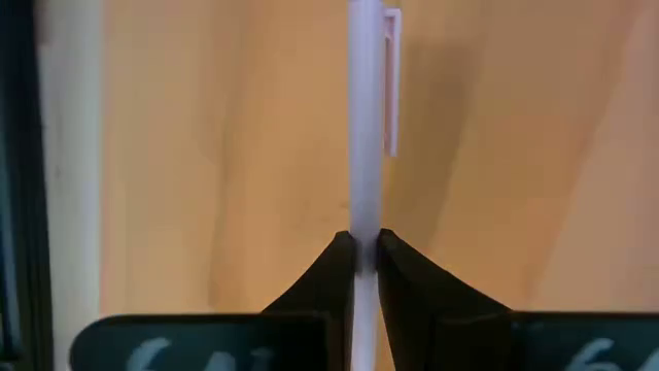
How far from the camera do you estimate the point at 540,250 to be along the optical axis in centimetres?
14.9

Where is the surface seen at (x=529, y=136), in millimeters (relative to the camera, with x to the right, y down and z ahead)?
(83, -22, 139)

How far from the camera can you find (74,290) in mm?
199

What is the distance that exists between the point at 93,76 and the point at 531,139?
20.8cm

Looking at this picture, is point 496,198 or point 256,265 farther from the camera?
point 256,265

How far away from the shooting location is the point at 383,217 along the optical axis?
159 millimetres

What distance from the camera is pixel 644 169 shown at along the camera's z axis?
0.14 metres

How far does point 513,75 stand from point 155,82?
0.530 ft

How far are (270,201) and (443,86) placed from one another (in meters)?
0.10

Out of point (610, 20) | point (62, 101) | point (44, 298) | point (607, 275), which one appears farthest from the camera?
point (44, 298)

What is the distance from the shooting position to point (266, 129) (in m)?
0.16

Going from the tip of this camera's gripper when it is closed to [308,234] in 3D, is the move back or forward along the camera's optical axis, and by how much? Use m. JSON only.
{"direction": "forward", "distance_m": 0.058}

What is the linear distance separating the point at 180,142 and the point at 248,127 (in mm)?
37

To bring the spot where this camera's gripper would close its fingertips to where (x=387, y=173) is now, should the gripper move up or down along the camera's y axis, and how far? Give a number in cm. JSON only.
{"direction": "up", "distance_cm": 2.6}

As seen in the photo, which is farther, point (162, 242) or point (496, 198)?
point (162, 242)

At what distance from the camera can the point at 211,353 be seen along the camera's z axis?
0.04 metres

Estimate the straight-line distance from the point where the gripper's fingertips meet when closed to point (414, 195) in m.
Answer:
0.06

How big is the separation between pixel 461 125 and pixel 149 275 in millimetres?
179

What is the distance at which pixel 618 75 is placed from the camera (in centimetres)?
12.9

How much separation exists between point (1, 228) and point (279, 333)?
0.23 metres

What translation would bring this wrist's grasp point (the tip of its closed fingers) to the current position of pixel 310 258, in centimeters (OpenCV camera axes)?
(-2.1, 1.6, 6.0)

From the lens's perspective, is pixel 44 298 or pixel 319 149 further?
pixel 44 298

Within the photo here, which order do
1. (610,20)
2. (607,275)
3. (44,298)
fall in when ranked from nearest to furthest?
(610,20), (607,275), (44,298)

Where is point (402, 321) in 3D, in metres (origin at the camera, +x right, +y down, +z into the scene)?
(0.015, 0.029, 0.074)

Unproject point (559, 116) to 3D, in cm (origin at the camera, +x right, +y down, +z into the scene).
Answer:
(9.3, -2.9, 13.5)

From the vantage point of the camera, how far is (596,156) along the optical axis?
0.14m

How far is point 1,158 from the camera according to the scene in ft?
0.56
